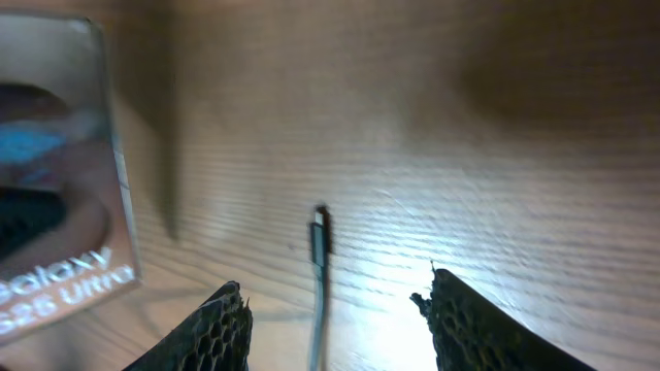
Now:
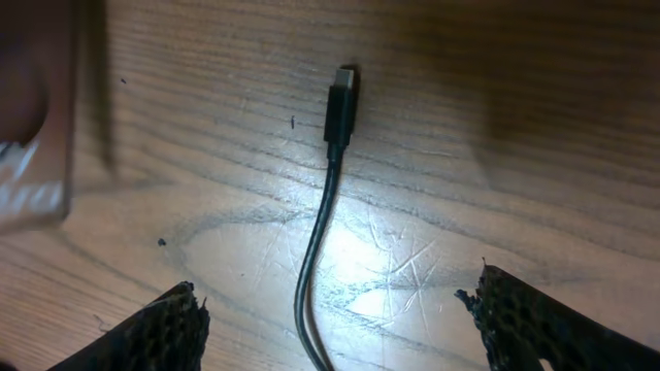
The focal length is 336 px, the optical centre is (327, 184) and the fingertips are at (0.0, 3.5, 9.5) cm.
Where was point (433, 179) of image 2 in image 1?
[397, 285]
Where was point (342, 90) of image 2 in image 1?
[313, 225]
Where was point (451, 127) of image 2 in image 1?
[400, 245]
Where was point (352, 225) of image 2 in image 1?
[345, 321]
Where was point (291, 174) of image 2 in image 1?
[298, 284]
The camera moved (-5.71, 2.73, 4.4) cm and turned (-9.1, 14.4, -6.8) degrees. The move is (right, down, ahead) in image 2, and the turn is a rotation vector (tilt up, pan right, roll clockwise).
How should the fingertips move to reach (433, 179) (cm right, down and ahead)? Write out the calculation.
Same point in image 1: (397, 285)
Lens distortion: small
Without the rotation = (397, 285) rotated by (9.1, -14.4, 6.8) degrees = (302, 230)
Disparity in x = 302 - 433 = -131 px
Pixels from centre = 302 - 327 = -25 px
Depth = (focal length × move right - pixels from centre × move ahead) / disparity = (336 × (-5.71) - (-25) × 4.4) / (-131) = (-1918.56 - (-110)) / (-131) = -1808.56 / (-131) = 13.8 cm
Right of the camera = (x - centre x) × depth / focal length = (433 - 327) × 13.8 / 336 = 4.4 cm
Down from the camera = (y - centre y) × depth / focal length = (179 - 184) × 13.8 / 336 = -0.2 cm
From the fingertips = (right, down, depth) - fingertips = (4.4, -0.2, 13.8) - (0.0, 3.5, 9.5) = (4.4, -3.7, 4.3) cm
Between the fingers? no
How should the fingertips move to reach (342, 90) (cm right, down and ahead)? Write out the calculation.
Same point in image 1: (313, 225)
Lens distortion: small
Without the rotation = (313, 225) rotated by (9.1, -14.4, 6.8) degrees = (224, 165)
Disparity in x = 224 - 342 = -118 px
Pixels from centre = 224 - 327 = -103 px
Depth = (focal length × move right - pixels from centre × move ahead) / disparity = (336 × (-5.71) - (-103) × 4.4) / (-118) = (-1918.56 - (-453.2)) / (-118) = -1465.36 / (-118) = 12.4 cm
Right of the camera = (x - centre x) × depth / focal length = (342 - 327) × 12.4 / 336 = 0.6 cm
Down from the camera = (y - centre y) × depth / focal length = (90 - 184) × 12.4 / 336 = -3.5 cm
From the fingertips = (right, down, depth) - fingertips = (0.6, -3.5, 12.4) - (0.0, 3.5, 9.5) = (0.6, -7.0, 2.9) cm
Between the fingers? no
